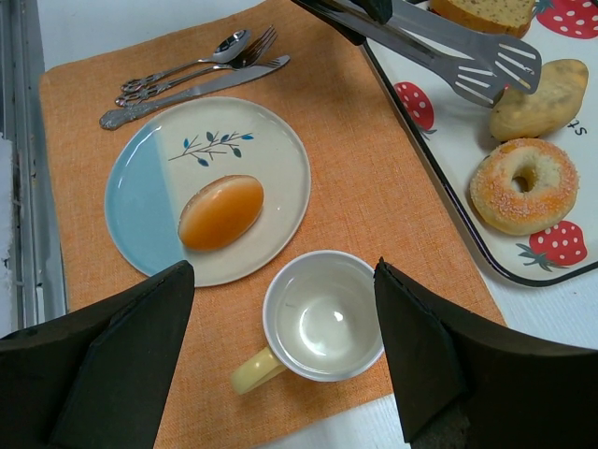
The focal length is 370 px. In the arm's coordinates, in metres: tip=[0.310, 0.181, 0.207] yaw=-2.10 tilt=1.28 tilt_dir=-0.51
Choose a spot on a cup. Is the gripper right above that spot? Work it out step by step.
Cup: pixel (322, 313)
Where the gripper would land: (302, 328)
Error right in the image: about 0.018 m
Error up in the image: about 0.013 m
Image right, in the arm's axes = (cos(yaw), sin(yaw)) = (cos(-2.10), sin(-2.10)) = (-0.505, -0.863)
Image up, in the arm's axes = (-sin(yaw), cos(yaw)) = (0.863, -0.505)
Move = error right * image right + error up * image up = 0.018 * (-0.505, -0.863) + 0.013 * (0.863, -0.505) = (0.002, -0.022) m
Goal = tip + move = (0.310, 0.181) + (0.002, -0.022) = (0.312, 0.159) m
Length of the move = sqrt(0.002^2 + (-0.022)^2) = 0.022 m
Lined up (within 0.02 m)? 0.022 >= 0.02, so no
